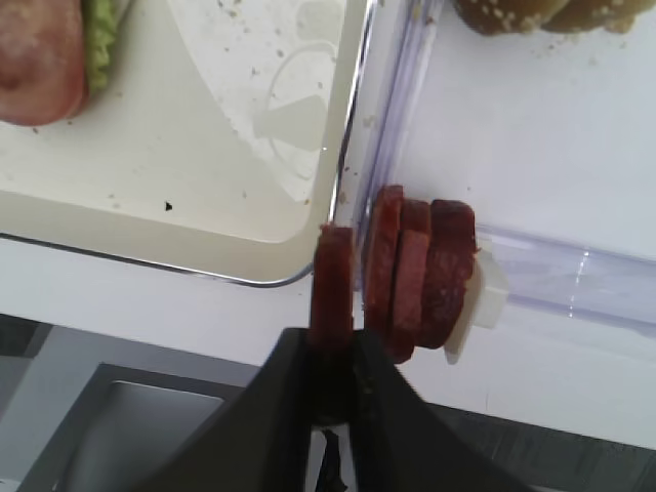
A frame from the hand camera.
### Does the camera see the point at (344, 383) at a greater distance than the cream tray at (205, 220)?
no

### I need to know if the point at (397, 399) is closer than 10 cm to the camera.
yes

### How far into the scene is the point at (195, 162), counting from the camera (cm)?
22.1 cm or so.

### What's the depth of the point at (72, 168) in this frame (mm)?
Its depth is about 226 mm.

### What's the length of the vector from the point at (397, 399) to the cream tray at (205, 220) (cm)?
Just about 16.5 cm.

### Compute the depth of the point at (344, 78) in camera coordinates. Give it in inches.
Maybe 8.0 in.

